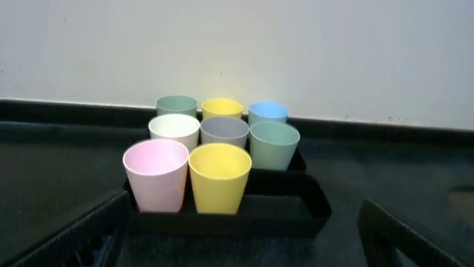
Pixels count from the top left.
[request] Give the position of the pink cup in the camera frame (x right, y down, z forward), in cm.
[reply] -9.7, 3.1, 30.7
